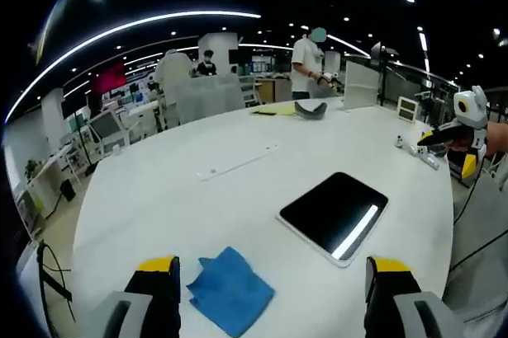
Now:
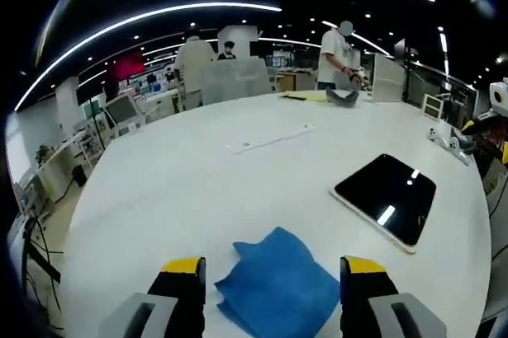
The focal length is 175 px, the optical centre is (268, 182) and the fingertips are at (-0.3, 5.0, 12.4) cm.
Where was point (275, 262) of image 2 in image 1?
[226, 273]
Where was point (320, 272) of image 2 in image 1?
[257, 280]
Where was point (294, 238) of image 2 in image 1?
[239, 255]
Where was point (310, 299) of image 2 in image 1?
[250, 299]
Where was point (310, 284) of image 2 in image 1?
[250, 289]
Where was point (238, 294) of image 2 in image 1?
[203, 294]
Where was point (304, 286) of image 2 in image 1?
[245, 290]
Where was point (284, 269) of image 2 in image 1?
[232, 277]
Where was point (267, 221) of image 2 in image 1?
[223, 241]
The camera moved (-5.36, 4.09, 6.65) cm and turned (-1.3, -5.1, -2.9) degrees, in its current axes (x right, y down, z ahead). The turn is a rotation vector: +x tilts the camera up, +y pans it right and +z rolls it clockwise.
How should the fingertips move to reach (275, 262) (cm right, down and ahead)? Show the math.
In image 1: (226, 273)
Lens distortion: too large to triangulate
Estimated depth ≈ 15.8 cm
Right of the camera ≈ 0.7 cm
Down from the camera ≈ 7.9 cm
From the fingertips = (right, down, depth) - fingertips = (0.7, 7.9, 15.8) - (-0.3, 5.0, 12.4) = (1.0, 2.9, 3.4) cm
Is that point where the fingertips would close? no
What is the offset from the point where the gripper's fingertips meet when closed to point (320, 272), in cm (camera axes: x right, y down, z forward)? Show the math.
In image 1: (257, 280)
Lens distortion: too large to triangulate
Estimated depth ≈ 15.0 cm
Right of the camera ≈ 5.1 cm
Down from the camera ≈ 8.9 cm
From the fingertips = (right, down, depth) - fingertips = (5.1, 8.9, 15.0) - (-0.3, 5.0, 12.4) = (5.4, 3.9, 2.6) cm
Is that point where the fingertips would close? no
